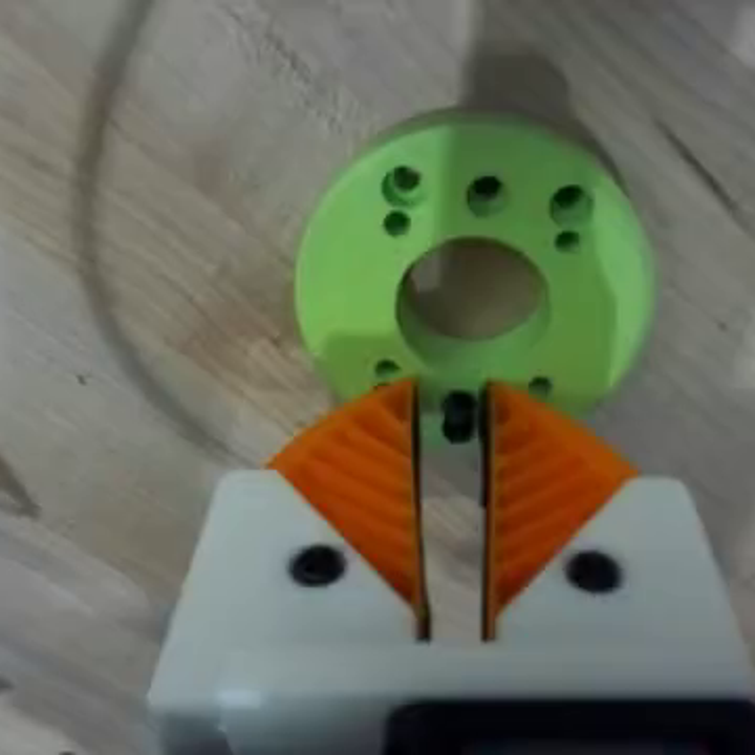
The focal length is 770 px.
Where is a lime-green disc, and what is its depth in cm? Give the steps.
Pixel: (466, 177)
Opposite edges: (296, 305), (645, 236)
Apparent size = sqrt((645 - 296)**2 + (305 - 236)**2) = 356 px
True size ~ 8.6 cm
Distance = focal length * true size / apparent size = 770 * 8.6 / 356 = 18.6 cm
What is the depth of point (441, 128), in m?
0.168
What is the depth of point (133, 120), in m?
0.190
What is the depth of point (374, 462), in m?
0.172
